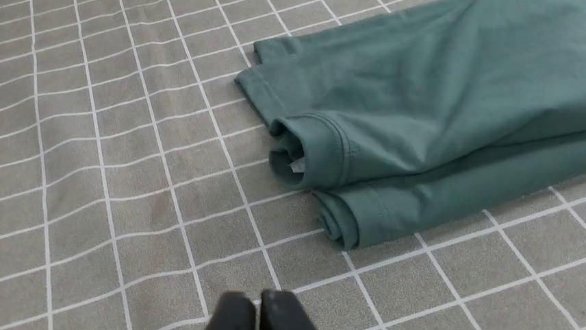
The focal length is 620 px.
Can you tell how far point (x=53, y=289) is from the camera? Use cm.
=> 39.6 cm
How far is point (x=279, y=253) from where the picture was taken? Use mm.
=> 402 mm
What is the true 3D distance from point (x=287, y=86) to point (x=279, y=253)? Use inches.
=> 6.7 in
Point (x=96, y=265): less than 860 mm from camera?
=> yep
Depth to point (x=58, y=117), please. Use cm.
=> 52.2 cm
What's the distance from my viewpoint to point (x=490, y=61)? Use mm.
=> 462 mm
